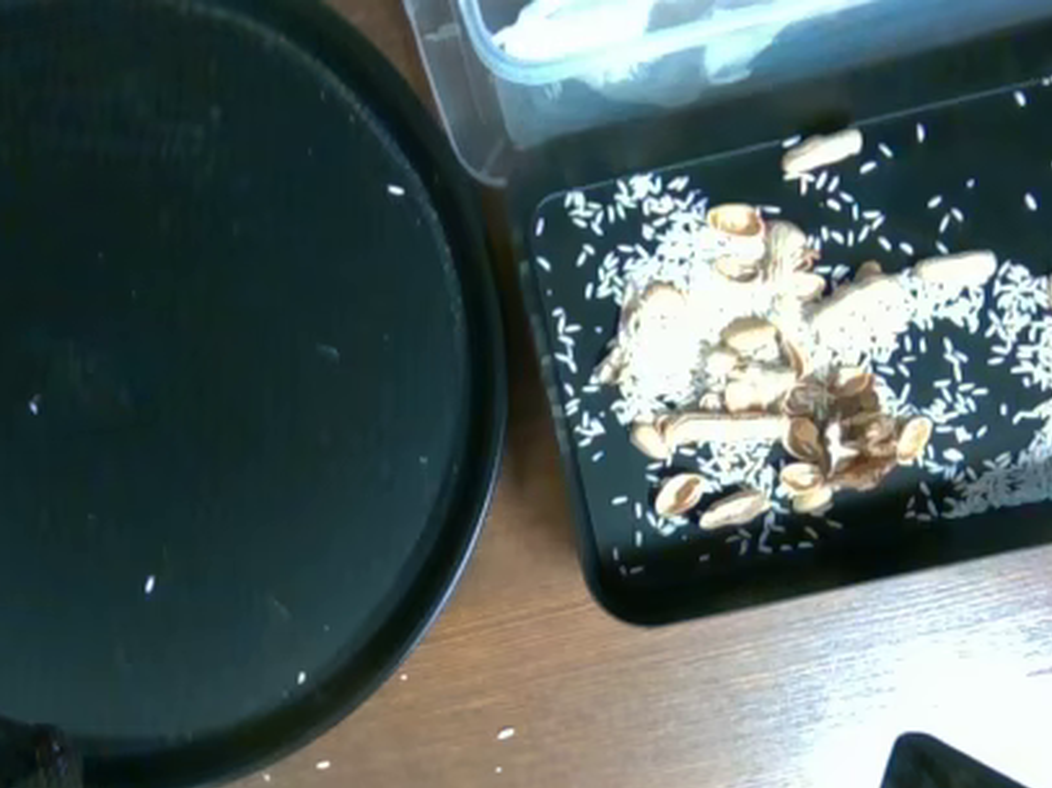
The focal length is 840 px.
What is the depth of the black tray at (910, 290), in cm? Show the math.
Real size: about 20.1 cm
Endpoints: (864, 70), (967, 557)
Size in the image = sqrt((967 - 864)^2 + (557 - 70)^2) = 498 px
Distance = focal length * real size / size in the image = 840 * 20.1 / 498 = 33.9 cm
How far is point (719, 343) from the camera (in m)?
0.34
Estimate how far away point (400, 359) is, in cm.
35.5
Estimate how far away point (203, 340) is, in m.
0.36
